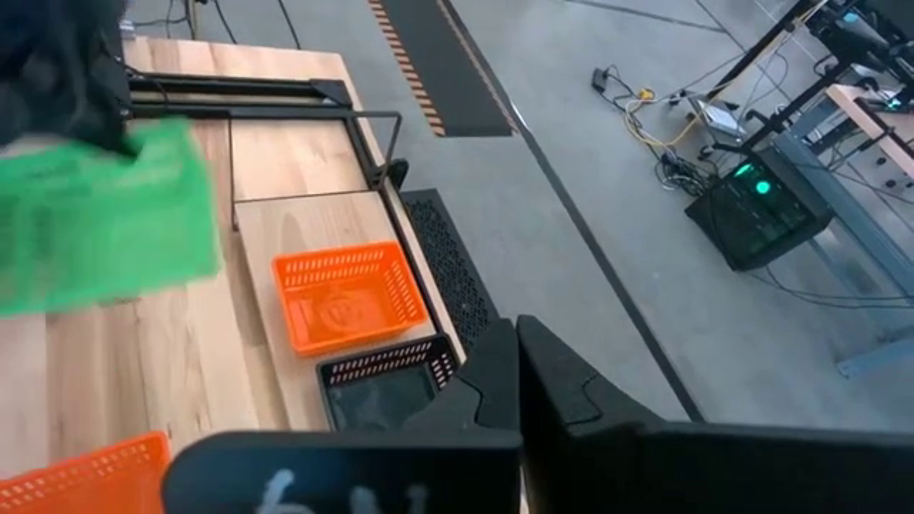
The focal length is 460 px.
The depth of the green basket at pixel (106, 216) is 12.1 inches.
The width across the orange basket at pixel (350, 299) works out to 6.2 inches.
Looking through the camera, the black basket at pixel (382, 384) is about 21.3 inches away.
